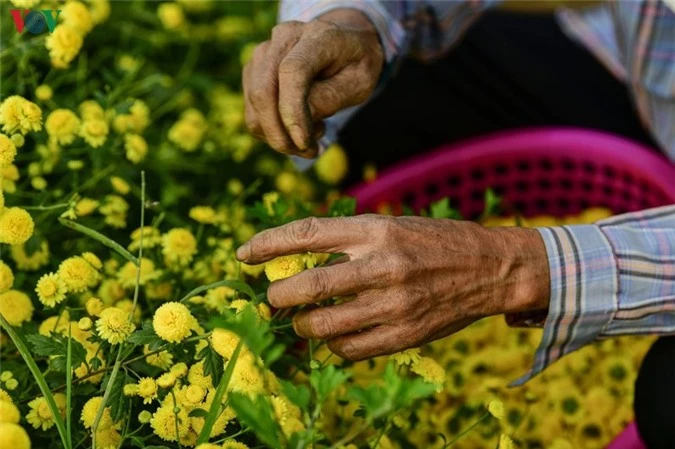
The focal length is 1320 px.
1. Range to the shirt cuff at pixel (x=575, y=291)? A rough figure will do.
861 mm
